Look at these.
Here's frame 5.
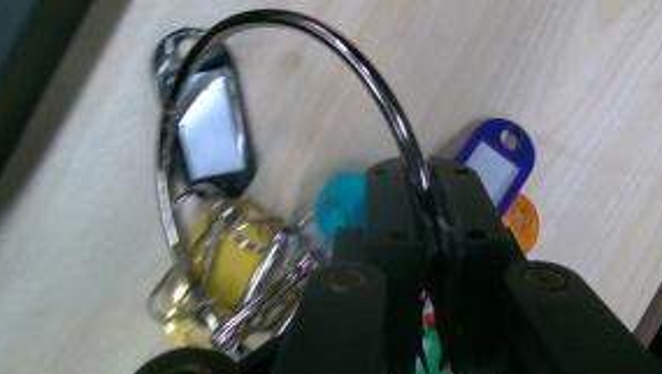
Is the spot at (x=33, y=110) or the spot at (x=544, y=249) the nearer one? the spot at (x=33, y=110)
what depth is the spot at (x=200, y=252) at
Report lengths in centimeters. 14.5 cm
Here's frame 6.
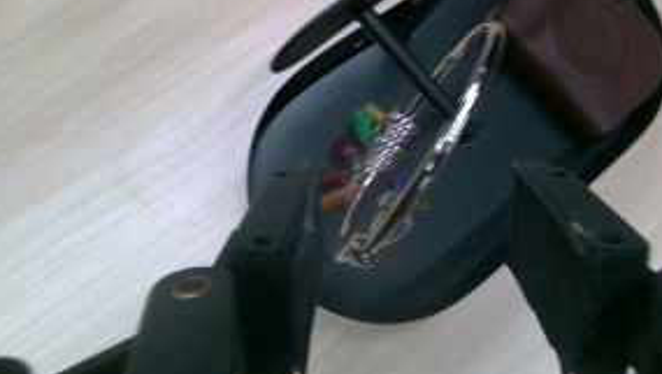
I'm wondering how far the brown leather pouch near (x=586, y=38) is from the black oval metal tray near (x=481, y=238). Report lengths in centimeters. 14.1 cm
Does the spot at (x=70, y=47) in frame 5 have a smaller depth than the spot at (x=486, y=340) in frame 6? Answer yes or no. yes
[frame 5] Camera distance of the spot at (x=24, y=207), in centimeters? 14.2 cm
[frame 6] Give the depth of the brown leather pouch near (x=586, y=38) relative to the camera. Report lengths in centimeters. 29.9 cm
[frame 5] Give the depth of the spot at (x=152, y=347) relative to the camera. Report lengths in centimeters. 15.4 cm
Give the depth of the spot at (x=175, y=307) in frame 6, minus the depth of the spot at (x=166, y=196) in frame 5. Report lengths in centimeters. -7.8 cm
